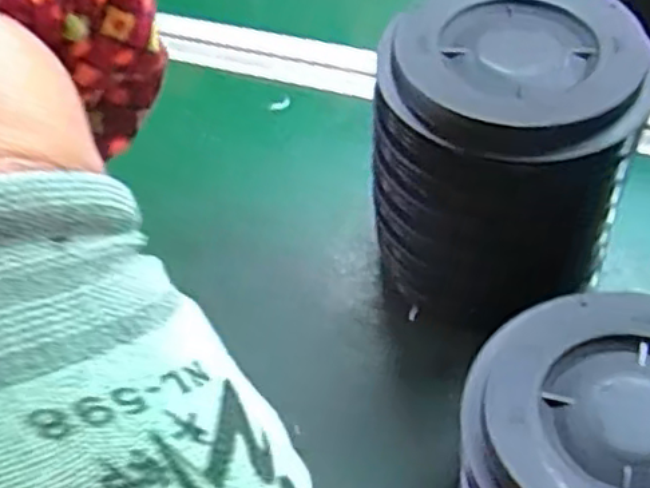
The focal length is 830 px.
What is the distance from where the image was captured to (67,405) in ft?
0.420

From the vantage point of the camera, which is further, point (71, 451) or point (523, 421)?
point (523, 421)

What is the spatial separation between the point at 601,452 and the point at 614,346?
4.8 centimetres

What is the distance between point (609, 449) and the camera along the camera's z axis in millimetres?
292

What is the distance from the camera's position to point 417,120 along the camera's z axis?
35.4cm

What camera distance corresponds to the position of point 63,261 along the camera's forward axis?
0.146 meters

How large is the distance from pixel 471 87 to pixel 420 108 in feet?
0.080

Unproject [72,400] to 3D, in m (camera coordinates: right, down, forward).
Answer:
(-0.039, 0.024, 0.129)

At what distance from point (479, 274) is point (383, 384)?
0.265 feet

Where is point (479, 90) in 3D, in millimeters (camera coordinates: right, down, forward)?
(66, -65, 357)

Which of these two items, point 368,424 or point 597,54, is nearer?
point 597,54

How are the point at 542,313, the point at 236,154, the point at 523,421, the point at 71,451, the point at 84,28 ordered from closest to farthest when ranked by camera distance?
the point at 71,451, the point at 84,28, the point at 523,421, the point at 542,313, the point at 236,154

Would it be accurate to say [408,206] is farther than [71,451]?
Yes

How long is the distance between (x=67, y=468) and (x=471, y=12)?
319mm

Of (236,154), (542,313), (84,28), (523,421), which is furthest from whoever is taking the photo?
(236,154)

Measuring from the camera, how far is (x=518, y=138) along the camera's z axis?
33.7cm

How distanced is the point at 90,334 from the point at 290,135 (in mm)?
427

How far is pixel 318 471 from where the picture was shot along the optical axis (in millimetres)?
419

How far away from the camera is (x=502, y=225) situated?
0.375 meters

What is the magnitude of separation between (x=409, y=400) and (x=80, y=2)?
0.292 m

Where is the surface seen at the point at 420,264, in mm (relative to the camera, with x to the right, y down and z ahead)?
(48, 10, 419)

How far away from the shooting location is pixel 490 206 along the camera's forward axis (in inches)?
14.42

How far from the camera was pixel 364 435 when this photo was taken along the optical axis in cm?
42.2
